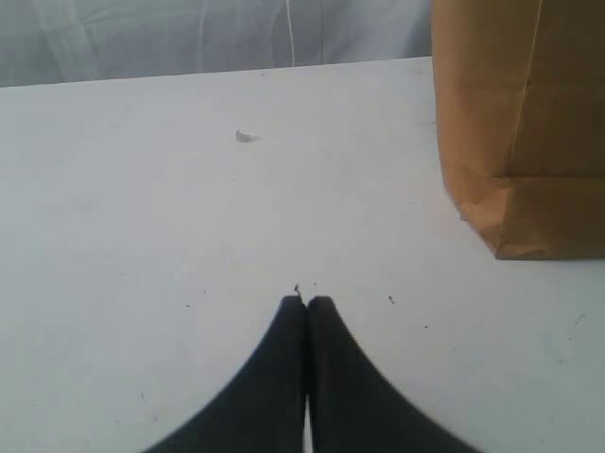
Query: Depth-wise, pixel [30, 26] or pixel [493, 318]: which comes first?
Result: Pixel [493, 318].
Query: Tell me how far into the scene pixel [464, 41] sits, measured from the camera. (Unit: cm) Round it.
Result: 30 cm.
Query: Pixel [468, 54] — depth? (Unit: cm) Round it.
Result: 31 cm.
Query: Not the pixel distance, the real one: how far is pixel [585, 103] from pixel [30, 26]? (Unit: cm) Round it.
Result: 79 cm.
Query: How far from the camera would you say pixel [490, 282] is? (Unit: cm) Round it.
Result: 34 cm.
